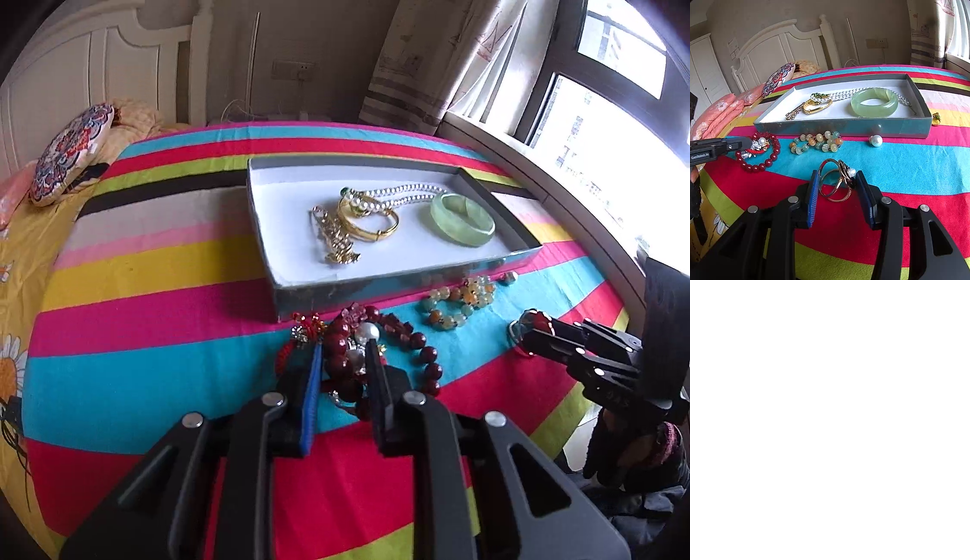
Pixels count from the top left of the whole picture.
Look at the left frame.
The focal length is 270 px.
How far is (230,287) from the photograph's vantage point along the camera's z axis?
0.561 ft

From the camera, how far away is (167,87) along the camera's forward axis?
62.4 cm

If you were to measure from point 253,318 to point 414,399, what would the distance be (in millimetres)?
116

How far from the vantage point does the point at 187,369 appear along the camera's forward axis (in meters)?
0.128

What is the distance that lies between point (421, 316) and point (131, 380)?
20.0 centimetres

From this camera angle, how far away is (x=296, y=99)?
3.003 feet

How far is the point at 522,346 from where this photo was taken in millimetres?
175

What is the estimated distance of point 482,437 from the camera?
2.40 inches

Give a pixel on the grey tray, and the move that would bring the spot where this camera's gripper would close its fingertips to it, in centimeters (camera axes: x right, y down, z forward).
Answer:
(297,298), offset (-2.6, -2.7, 1.6)

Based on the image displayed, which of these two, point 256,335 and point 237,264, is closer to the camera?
point 256,335

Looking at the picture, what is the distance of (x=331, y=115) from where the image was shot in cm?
103.1

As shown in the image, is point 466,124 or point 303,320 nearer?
point 303,320

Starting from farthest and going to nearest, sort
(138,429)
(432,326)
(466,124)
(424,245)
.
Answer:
(466,124) → (424,245) → (432,326) → (138,429)

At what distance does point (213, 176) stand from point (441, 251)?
258mm

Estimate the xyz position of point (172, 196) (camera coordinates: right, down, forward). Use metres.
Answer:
(-0.180, -0.092, 0.226)

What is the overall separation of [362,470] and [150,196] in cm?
31.2

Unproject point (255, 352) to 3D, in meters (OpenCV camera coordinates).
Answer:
(-0.052, 0.040, 0.145)

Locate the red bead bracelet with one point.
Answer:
[418, 341]

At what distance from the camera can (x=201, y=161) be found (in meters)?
0.283
